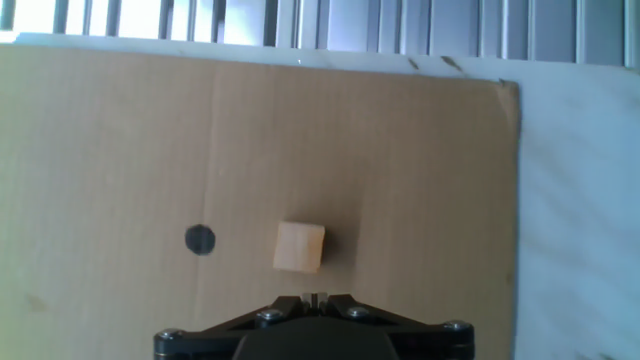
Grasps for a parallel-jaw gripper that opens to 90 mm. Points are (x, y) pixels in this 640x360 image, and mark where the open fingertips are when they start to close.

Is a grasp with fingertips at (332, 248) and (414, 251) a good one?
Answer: No

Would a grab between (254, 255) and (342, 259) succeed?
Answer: Yes

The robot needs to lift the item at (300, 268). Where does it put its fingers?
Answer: [[261, 243], [337, 248]]

